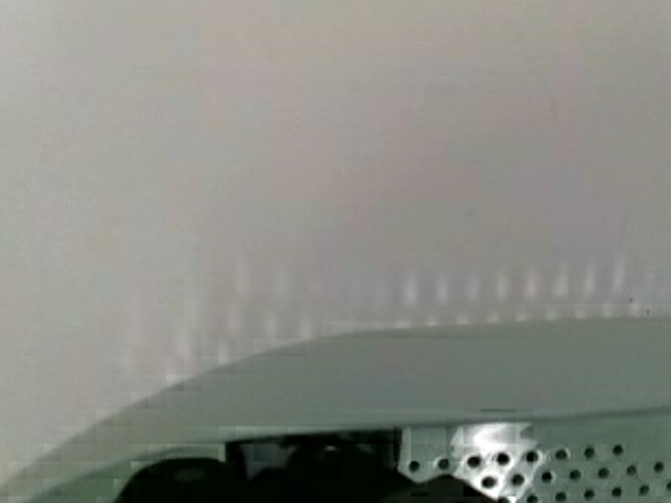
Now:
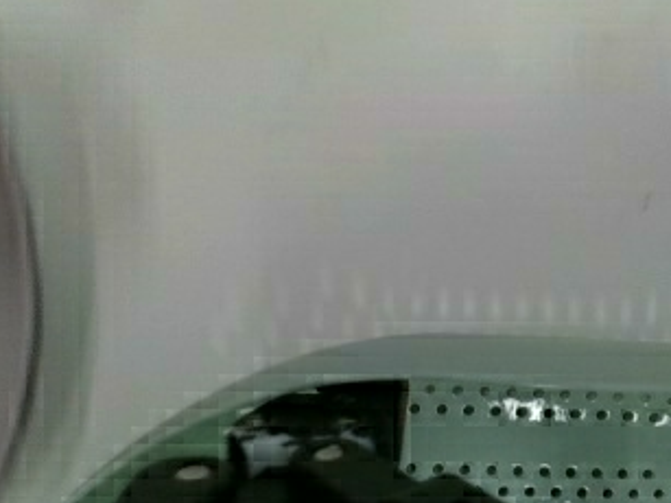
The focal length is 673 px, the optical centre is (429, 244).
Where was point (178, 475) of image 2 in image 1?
on the gripper
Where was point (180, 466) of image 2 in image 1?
on the gripper
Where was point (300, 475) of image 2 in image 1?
on the gripper
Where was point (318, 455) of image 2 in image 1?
on the gripper
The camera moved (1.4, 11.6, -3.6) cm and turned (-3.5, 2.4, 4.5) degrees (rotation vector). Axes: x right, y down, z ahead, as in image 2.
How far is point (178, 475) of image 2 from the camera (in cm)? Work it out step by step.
Match in image 1: it moves with the camera, so can't triangulate
Depth ≈ 9.7 cm
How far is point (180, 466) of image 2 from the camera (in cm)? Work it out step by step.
Match in image 1: it moves with the camera, so can't triangulate
Depth ≈ 9.9 cm
